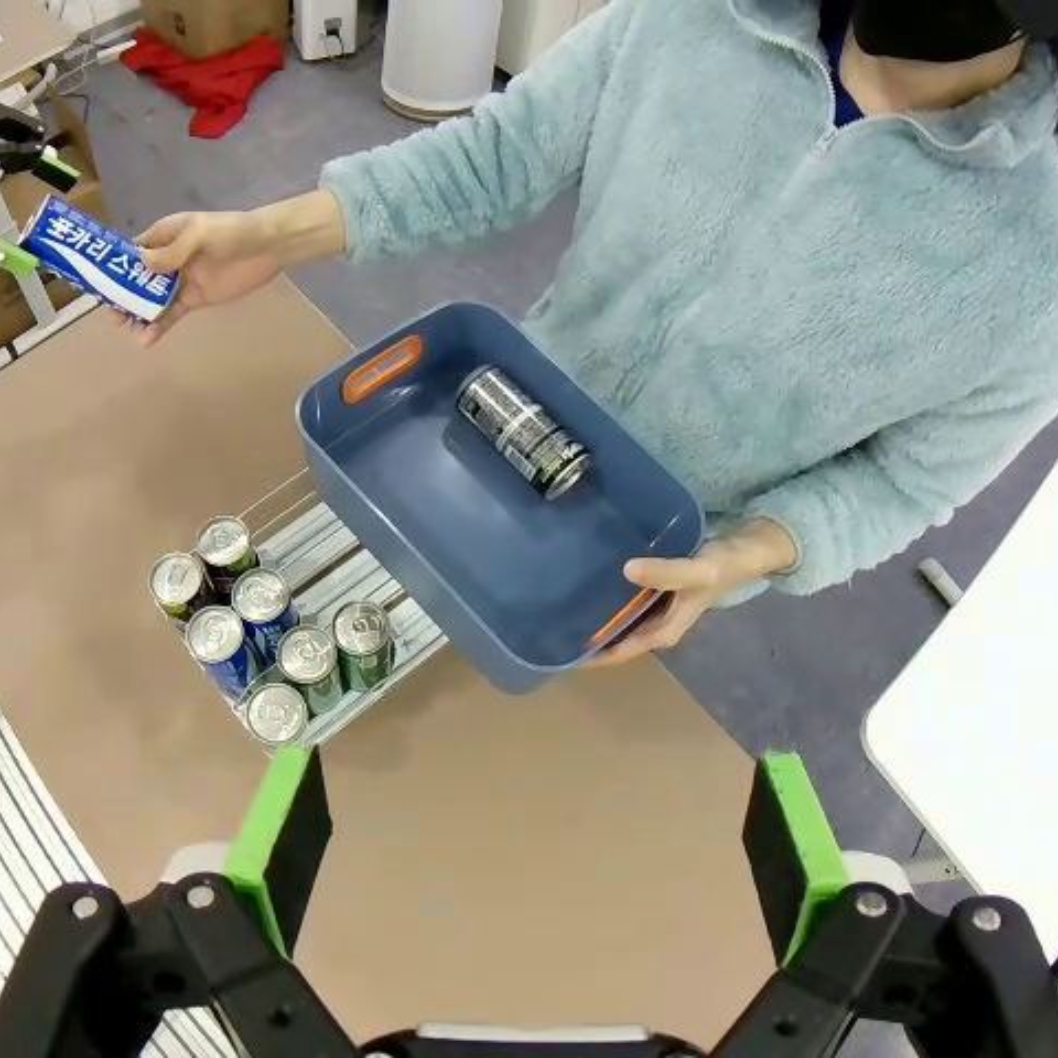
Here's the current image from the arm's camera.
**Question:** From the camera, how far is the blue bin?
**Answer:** 0.621 meters

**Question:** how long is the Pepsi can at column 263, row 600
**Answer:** 0.066 meters

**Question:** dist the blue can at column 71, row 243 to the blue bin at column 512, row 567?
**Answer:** 0.425 meters

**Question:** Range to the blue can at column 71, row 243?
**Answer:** 0.488 meters

